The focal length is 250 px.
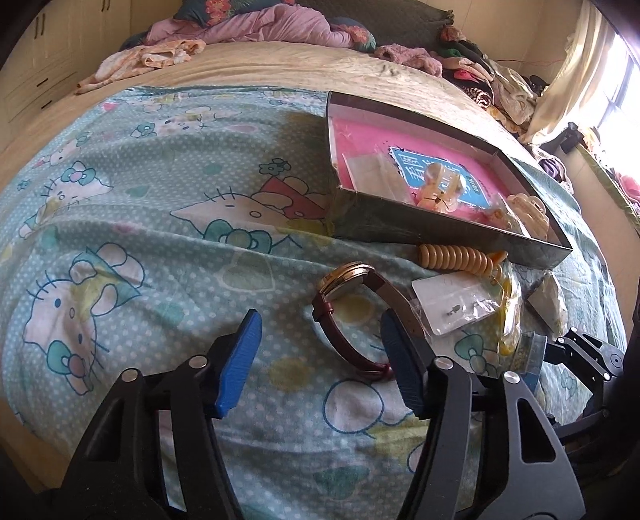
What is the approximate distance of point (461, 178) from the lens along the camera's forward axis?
17.2 cm

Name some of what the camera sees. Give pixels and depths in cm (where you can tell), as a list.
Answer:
- pale curtain (579, 67)
- bright window (619, 104)
- pale blue cartoon-cat sheet (140, 192): 16.5 cm
- bed (239, 72): 40.3 cm

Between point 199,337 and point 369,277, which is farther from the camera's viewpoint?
point 369,277

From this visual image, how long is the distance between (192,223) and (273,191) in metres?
0.070

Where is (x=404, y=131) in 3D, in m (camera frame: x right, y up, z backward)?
(0.121, 0.176, -0.305)

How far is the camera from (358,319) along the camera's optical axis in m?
0.138

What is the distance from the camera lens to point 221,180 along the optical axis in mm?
185

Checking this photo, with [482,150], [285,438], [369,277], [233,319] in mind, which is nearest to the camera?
[285,438]

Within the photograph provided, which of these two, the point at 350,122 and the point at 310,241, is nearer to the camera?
the point at 310,241

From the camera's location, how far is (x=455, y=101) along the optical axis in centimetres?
66.6

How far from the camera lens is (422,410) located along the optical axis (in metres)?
0.061

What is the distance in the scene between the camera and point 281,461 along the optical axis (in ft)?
0.278

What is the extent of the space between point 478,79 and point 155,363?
6.245 feet

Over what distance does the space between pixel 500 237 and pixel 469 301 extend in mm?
62

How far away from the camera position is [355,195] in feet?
0.448

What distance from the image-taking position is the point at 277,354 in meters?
0.115

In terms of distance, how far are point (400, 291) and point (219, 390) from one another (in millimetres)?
118

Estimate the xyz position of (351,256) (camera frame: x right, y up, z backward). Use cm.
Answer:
(1.9, -0.1, -14.9)
